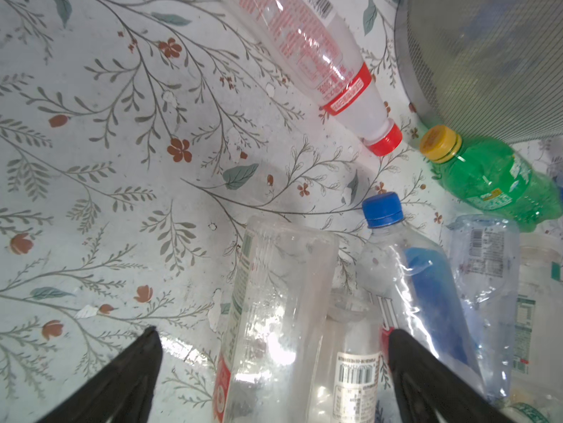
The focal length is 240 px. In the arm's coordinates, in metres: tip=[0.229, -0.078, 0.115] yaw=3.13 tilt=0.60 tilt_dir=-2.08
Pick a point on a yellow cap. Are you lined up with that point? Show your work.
Yellow cap: pixel (442, 142)
Going straight down, the gripper lands at: (240, 278)
Error right in the picture ≈ 0.178 m
Error up in the picture ≈ 0.111 m
Picture right, in the arm's axes = (cos(yaw), sin(yaw)) = (cos(3.13), sin(3.13)) = (-1.000, 0.012)
Picture up, in the arm's axes = (-sin(yaw), cos(yaw)) = (-0.012, -1.000)
Move = error right × picture right + error up × picture up = 0.178 × (-1.000, 0.012) + 0.111 × (-0.012, -1.000) = (-0.179, -0.109) m
New position = tip + move = (0.229, -0.078) + (-0.179, -0.109) = (0.050, -0.187) m
Distance to move = √((-0.179)² + (-0.109)²) = 0.210 m
Lined up (within 0.02 m)? 0.210 ≥ 0.02, so no
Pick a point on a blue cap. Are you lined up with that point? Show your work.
Blue cap: pixel (382, 209)
Going straight down, the gripper lands at: (240, 278)
Error right in the picture ≈ 0.109 m
Error up in the picture ≈ 0.052 m
Picture right, in the arm's axes = (cos(yaw), sin(yaw)) = (cos(3.13), sin(3.13)) = (-1.000, 0.012)
Picture up, in the arm's axes = (-sin(yaw), cos(yaw)) = (-0.012, -1.000)
Move = error right × picture right + error up × picture up = 0.109 × (-1.000, 0.012) + 0.052 × (-0.012, -1.000) = (-0.110, -0.051) m
New position = tip + move = (0.229, -0.078) + (-0.110, -0.051) = (0.119, -0.129) m
Distance to move = √((-0.110)² + (-0.051)²) = 0.121 m
Lined up (within 0.02 m)? 0.121 ≥ 0.02, so no
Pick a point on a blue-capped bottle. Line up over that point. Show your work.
Blue-capped bottle: pixel (403, 269)
Going straight down, the gripper lands at: (240, 278)
Error right in the picture ≈ 0.118 m
Error up in the picture ≈ 0.009 m
Picture right, in the arm's axes = (cos(yaw), sin(yaw)) = (cos(3.13), sin(3.13)) = (-1.000, 0.012)
Picture up, in the arm's axes = (-sin(yaw), cos(yaw)) = (-0.012, -1.000)
Move = error right × picture right + error up × picture up = 0.118 × (-1.000, 0.012) + 0.009 × (-0.012, -1.000) = (-0.118, -0.008) m
New position = tip + move = (0.229, -0.078) + (-0.118, -0.008) = (0.111, -0.086) m
Distance to move = √((-0.118)² + (-0.008)²) = 0.118 m
Lined up already (within 0.02 m)? 0.118 ≥ 0.02, so no
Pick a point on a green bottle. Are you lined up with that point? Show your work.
Green bottle: pixel (478, 166)
Going straight down, the gripper lands at: (240, 278)
Error right in the picture ≈ 0.215 m
Error up in the picture ≈ 0.091 m
Picture right, in the arm's axes = (cos(yaw), sin(yaw)) = (cos(3.13), sin(3.13)) = (-1.000, 0.012)
Picture up, in the arm's axes = (-sin(yaw), cos(yaw)) = (-0.012, -1.000)
Move = error right × picture right + error up × picture up = 0.215 × (-1.000, 0.012) + 0.091 × (-0.012, -1.000) = (-0.216, -0.088) m
New position = tip + move = (0.229, -0.078) + (-0.216, -0.088) = (0.013, -0.166) m
Distance to move = √((-0.216)² + (-0.088)²) = 0.233 m
Lined up (within 0.02 m)? 0.233 ≥ 0.02, so no
